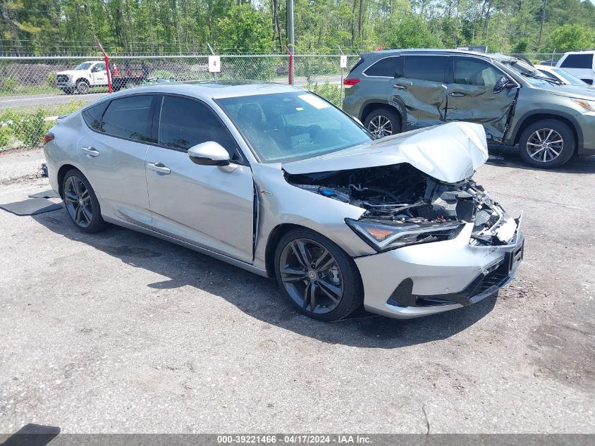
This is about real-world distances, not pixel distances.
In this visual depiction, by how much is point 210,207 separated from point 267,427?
78.2 inches

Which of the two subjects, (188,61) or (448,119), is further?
(188,61)

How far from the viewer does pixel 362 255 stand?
130 inches

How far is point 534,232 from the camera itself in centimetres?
560

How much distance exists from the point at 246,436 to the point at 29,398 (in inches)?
52.5

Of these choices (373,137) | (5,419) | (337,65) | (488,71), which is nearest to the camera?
(5,419)

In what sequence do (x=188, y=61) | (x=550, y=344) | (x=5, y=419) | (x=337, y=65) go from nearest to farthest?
(x=5, y=419)
(x=550, y=344)
(x=188, y=61)
(x=337, y=65)

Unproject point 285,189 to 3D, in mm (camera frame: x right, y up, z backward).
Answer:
(-86, 250, -3674)

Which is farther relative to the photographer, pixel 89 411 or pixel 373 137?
pixel 373 137

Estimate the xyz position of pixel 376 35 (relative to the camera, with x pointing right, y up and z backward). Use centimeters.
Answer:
(1183, 2821, -7468)

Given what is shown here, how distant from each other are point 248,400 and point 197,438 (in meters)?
0.38

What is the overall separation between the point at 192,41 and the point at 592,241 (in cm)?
5735

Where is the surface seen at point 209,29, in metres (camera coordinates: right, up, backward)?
(-9.77, 21.33, -54.82)

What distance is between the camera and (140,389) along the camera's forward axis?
298 cm

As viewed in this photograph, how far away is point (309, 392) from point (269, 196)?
57.9 inches

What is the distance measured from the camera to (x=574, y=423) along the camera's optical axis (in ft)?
8.65

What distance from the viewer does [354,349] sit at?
132 inches

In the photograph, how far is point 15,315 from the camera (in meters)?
3.86

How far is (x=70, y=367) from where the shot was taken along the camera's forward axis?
126 inches

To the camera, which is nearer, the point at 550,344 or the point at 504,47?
the point at 550,344

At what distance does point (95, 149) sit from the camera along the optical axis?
5.09 meters

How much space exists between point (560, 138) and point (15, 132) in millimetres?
10220

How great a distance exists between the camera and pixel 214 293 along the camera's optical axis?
4196 millimetres
